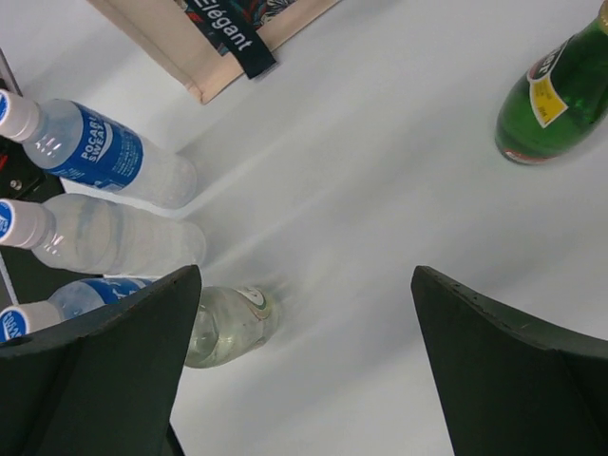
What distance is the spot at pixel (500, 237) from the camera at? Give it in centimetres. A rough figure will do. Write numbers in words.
thirty-four centimetres

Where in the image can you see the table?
(306, 271)

